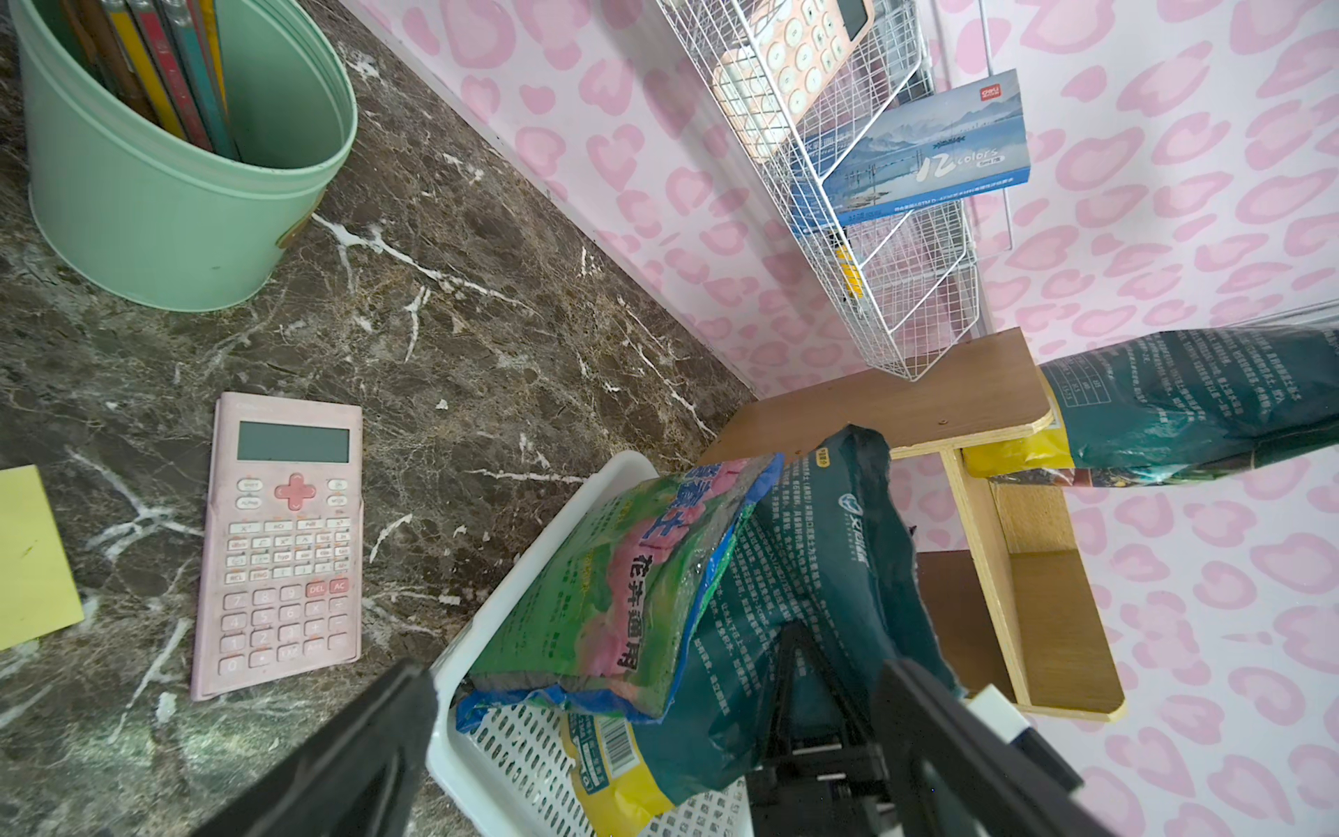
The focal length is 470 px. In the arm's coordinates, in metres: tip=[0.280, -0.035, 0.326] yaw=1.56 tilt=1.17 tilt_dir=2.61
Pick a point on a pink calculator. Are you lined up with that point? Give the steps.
Pink calculator: pixel (281, 577)
Going straight down, the gripper lands at: (261, 670)
Gap right in the image ≈ -0.005 m, ignoring height (the point only appears right of the landing spot because of the viewpoint)
Gap up in the image ≈ 0.048 m
Image right, in the arm's axes = (cos(yaw), sin(yaw)) = (cos(1.56), sin(1.56)) = (0.011, 1.000)
Image up, in the arm's axes = (-sin(yaw), cos(yaw)) = (-1.000, 0.011)
Move = gap right · image right + gap up · image up = -0.005 · (0.011, 1.000) + 0.048 · (-1.000, 0.011) = (-0.048, -0.004) m
New position = tip + move = (0.280, -0.035) + (-0.048, -0.004) = (0.232, -0.039) m
Length of the move = √((-0.048)² + (-0.004)²) = 0.048 m
Lined up (within 0.02 m)? 0.048 ≥ 0.02, so no
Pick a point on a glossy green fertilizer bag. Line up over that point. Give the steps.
Glossy green fertilizer bag: pixel (825, 553)
Going straight down, the gripper lands at: (261, 670)
Gap right in the image ≈ 0.190 m
Gap up in the image ≈ 0.056 m
Image right, in the arm's axes = (cos(yaw), sin(yaw)) = (cos(1.56), sin(1.56)) = (0.011, 1.000)
Image up, in the arm's axes = (-sin(yaw), cos(yaw)) = (-1.000, 0.011)
Move = gap right · image right + gap up · image up = 0.190 · (0.011, 1.000) + 0.056 · (-1.000, 0.011) = (-0.054, 0.191) m
New position = tip + move = (0.280, -0.035) + (-0.054, 0.191) = (0.226, 0.156) m
Length of the move = √((-0.054)² + 0.191²) = 0.198 m
Lined up to begin with (within 0.02 m)? 0.198 ≥ 0.02, so no
